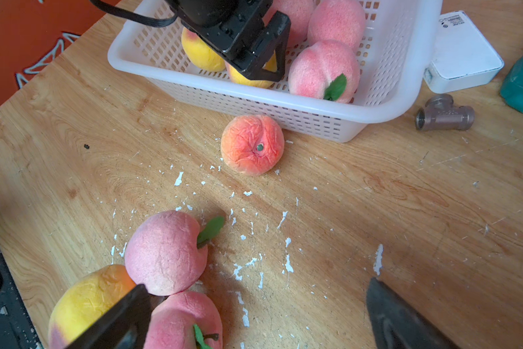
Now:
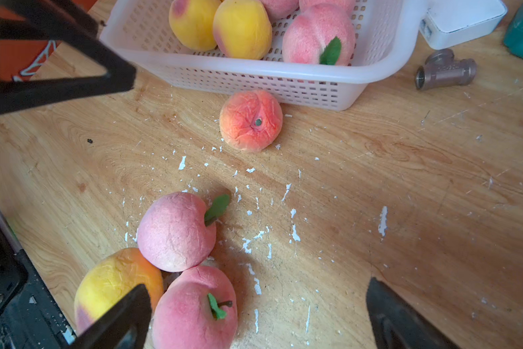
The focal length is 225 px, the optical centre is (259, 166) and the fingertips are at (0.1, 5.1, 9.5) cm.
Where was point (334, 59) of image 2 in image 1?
[338, 93]
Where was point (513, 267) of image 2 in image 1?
[508, 320]
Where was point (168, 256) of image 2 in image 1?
[156, 279]
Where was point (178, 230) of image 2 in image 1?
[169, 252]
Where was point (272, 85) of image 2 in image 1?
[276, 112]
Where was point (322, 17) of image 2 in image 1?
[330, 53]
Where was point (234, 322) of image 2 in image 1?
out of view
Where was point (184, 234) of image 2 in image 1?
[175, 257]
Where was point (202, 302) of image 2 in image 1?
[187, 334]
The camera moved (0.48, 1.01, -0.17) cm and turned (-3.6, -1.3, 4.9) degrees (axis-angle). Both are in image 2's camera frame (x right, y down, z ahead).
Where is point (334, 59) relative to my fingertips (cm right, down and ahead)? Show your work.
Same point in image 1: (338, 93)
Lens distortion: small, but non-square pixels can throw off triangulation
Depth ≈ 23.8 cm
Right of the camera ≈ 7.9 cm
Down from the camera ≈ -10.5 cm
Offset = (right, down, depth) − fingertips = (7.9, -10.5, 23.8) − (0.1, 5.1, 9.5) = (7.8, -15.6, 14.3) cm
Would the fingertips close on that exact spot? no
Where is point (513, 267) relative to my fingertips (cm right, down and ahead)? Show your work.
Same point in image 1: (508, 320)
Lens distortion: small, but non-square pixels can throw off triangulation
Depth ≈ 19.0 cm
Right of the camera ≈ 21.6 cm
Down from the camera ≈ 8.0 cm
Offset = (right, down, depth) − fingertips = (21.6, 8.0, 19.0) − (0.1, 5.1, 9.5) = (21.5, 2.9, 9.5) cm
Would the fingertips close on that exact spot? no
